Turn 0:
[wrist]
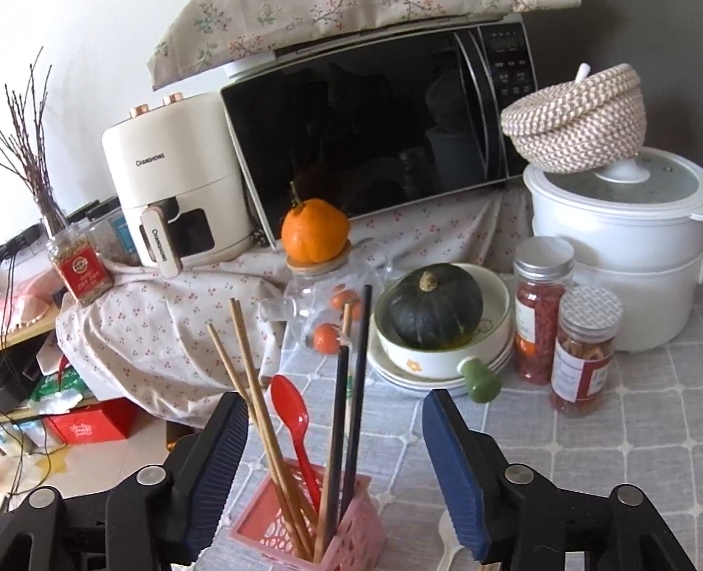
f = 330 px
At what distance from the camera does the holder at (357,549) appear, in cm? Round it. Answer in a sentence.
The holder at (357,549) appears at a camera distance of 22 centimetres.
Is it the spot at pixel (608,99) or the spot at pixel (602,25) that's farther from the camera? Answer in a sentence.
In this photo, of the spot at pixel (608,99) and the spot at pixel (602,25), the more distant one is the spot at pixel (602,25).
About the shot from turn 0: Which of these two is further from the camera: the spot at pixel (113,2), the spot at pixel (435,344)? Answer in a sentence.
Of the spot at pixel (113,2) and the spot at pixel (435,344), the one sitting further away is the spot at pixel (113,2).
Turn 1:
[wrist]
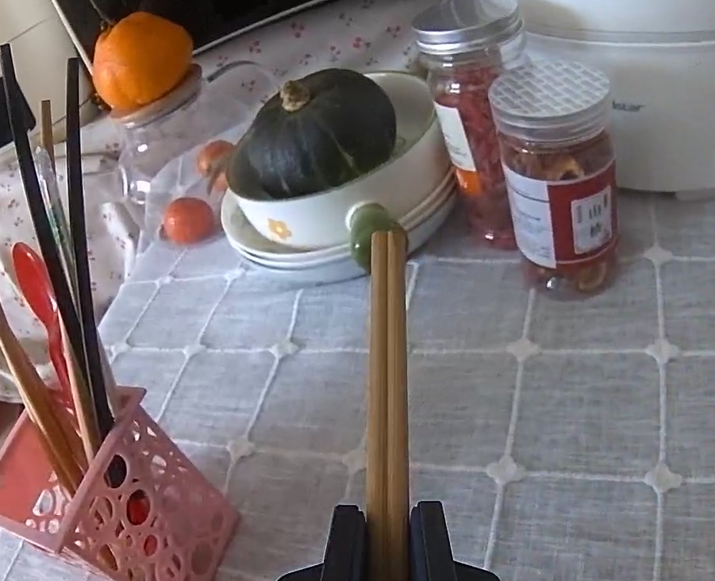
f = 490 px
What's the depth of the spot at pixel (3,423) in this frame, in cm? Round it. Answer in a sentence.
The camera sees the spot at pixel (3,423) at a depth of 92 centimetres.
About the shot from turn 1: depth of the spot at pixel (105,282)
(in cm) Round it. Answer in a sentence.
In camera coordinates, the spot at pixel (105,282) has a depth of 64 centimetres.
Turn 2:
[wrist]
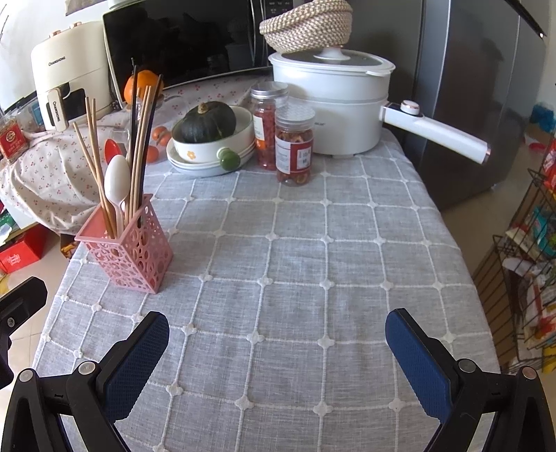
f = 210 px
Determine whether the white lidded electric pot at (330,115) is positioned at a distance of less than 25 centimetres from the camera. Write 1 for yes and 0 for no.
0
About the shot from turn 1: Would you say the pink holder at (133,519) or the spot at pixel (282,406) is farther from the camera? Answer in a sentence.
Comparing the spot at pixel (282,406) and the pink holder at (133,519), the more distant object is the spot at pixel (282,406).
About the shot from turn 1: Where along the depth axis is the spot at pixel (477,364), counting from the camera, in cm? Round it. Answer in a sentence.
The distance from the camera to the spot at pixel (477,364) is 29 centimetres.
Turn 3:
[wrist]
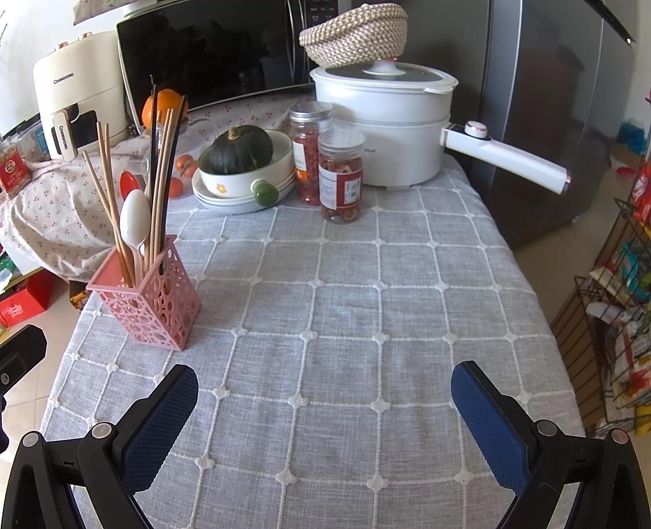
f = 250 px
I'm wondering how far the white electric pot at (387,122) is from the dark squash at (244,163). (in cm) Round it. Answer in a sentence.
The estimated distance from the white electric pot at (387,122) to the dark squash at (244,163) is 20 centimetres.
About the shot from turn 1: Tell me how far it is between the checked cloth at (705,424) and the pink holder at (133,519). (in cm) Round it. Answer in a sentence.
The actual distance between the checked cloth at (705,424) and the pink holder at (133,519) is close to 26 centimetres.
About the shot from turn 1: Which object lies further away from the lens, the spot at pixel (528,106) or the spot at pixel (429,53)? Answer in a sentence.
Measured from the camera, the farther of the spot at pixel (528,106) and the spot at pixel (429,53) is the spot at pixel (429,53).
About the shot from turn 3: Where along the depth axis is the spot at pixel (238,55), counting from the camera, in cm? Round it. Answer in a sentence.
The spot at pixel (238,55) is at a depth of 46 centimetres.
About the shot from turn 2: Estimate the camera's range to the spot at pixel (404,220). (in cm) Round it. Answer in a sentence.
The depth of the spot at pixel (404,220) is 34 centimetres.
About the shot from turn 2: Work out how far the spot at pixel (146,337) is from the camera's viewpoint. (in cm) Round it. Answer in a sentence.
Seen from the camera, the spot at pixel (146,337) lies at a depth of 8 centimetres.
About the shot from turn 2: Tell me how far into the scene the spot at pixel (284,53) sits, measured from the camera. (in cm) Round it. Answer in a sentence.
The depth of the spot at pixel (284,53) is 38 centimetres.
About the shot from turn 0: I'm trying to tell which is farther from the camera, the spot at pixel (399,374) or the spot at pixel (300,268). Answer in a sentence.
Looking at the spot at pixel (399,374) and the spot at pixel (300,268), the one further back is the spot at pixel (300,268).
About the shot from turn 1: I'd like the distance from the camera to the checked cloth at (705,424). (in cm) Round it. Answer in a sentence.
Relative to the camera, the checked cloth at (705,424) sits at a depth of 23 centimetres.
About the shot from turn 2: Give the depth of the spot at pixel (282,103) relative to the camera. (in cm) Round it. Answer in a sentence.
The spot at pixel (282,103) sits 35 centimetres from the camera.
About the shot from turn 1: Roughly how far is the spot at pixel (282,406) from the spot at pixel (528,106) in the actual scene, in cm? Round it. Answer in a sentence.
The Euclidean distance from the spot at pixel (282,406) to the spot at pixel (528,106) measures 20 centimetres.
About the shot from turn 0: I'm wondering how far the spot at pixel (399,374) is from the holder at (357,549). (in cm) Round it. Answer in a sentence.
distance from the holder at (357,549) to the spot at pixel (399,374) is roughly 19 centimetres
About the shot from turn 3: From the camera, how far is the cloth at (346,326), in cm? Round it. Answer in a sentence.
Seen from the camera, the cloth at (346,326) lies at a depth of 30 centimetres.
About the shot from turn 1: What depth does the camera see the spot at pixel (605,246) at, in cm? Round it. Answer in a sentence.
In camera coordinates, the spot at pixel (605,246) has a depth of 29 centimetres.
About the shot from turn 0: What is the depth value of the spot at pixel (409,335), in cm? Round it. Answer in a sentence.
From where the picture was taken, the spot at pixel (409,335) is about 38 centimetres away.
